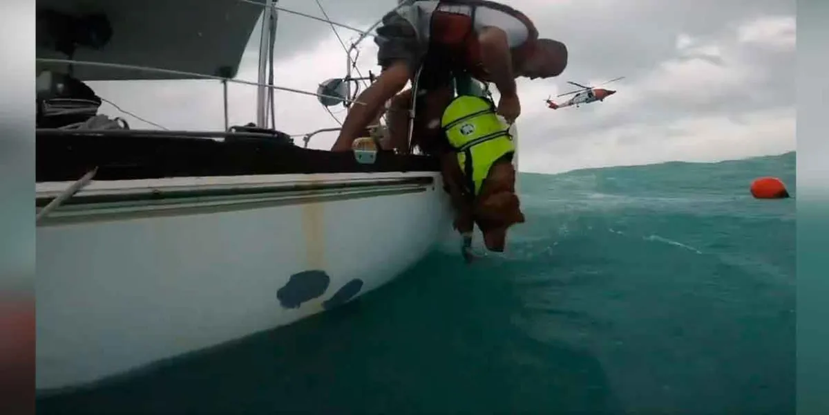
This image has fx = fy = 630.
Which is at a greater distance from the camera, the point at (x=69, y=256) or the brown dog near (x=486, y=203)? That would be the brown dog near (x=486, y=203).
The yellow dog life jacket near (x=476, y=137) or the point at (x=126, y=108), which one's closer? The closer one is the point at (x=126, y=108).
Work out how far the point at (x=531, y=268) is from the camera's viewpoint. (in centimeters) Approximately 273.0 cm.
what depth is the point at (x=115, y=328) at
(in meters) Roughly 2.025 m from the viewpoint.
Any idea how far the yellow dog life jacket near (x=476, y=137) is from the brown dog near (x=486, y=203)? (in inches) 11.9 in or so.
